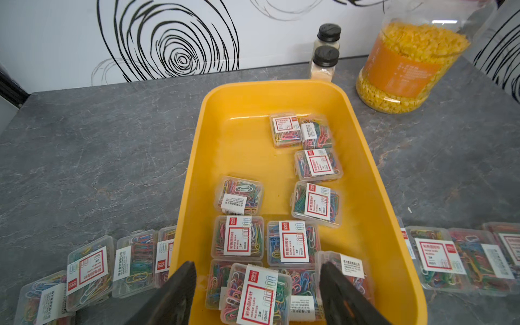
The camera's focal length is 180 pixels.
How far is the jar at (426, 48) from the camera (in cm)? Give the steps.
True size ≈ 13.6 cm
Edge pixels: (385, 13), (449, 68)
Size in pixels = √((449 - 385)² + (68 - 13)²) = 84 px
Distance from the camera = focal length × true size / size in pixels = 180 × 13.6 / 84 = 29.1 cm
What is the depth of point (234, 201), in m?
0.271
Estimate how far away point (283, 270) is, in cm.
22.6
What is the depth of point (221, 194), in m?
0.278
